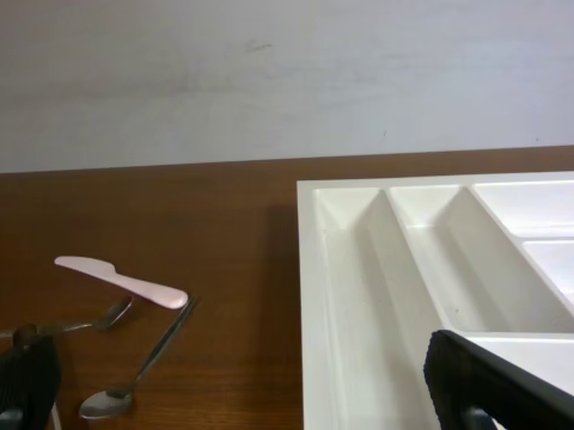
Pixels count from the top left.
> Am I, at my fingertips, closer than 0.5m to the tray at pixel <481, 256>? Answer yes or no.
Yes
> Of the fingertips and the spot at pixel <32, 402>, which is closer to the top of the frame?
The fingertips are closer to the top edge than the spot at pixel <32, 402>.
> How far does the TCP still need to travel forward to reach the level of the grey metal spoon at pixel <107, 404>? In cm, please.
About 11.1cm along the axis.
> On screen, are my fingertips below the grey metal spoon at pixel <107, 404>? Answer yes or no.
No.
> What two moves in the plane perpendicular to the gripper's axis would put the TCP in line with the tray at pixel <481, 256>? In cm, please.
The gripper should go 21.5cm right and 11.5cm down.
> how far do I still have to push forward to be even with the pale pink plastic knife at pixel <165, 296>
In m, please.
Approximately 0.220m.
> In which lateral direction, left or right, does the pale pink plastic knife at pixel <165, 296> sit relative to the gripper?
Left!
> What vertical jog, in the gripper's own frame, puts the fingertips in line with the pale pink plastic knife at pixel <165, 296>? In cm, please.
Shift 15.4cm down.
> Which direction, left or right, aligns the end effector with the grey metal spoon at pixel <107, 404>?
Confirmed: left.
